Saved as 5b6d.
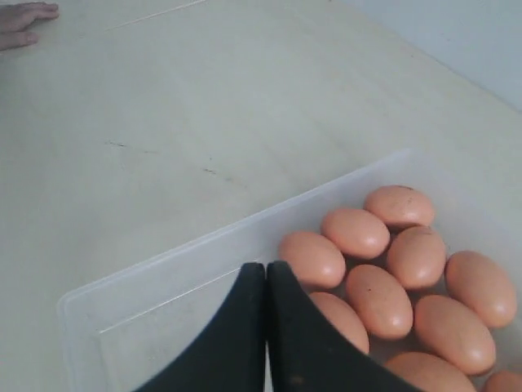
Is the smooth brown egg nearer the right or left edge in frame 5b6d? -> right
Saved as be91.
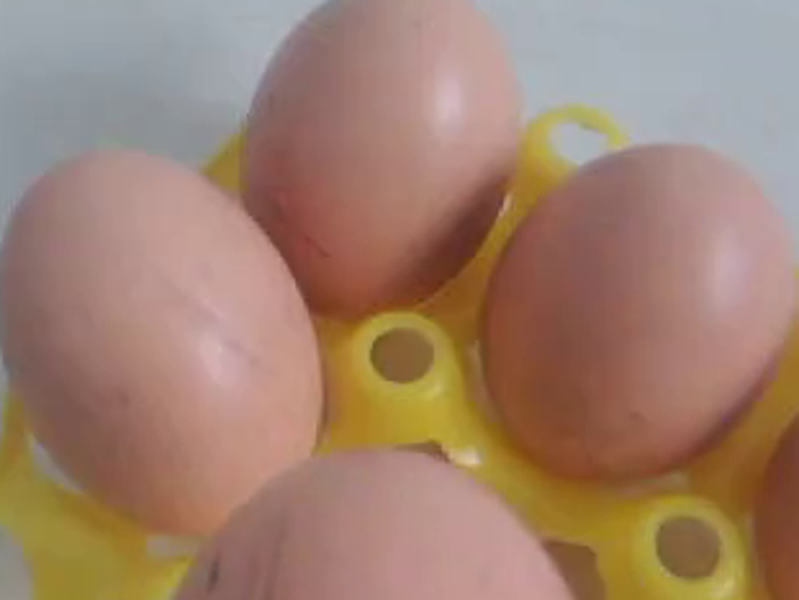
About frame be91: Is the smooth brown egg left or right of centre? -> right
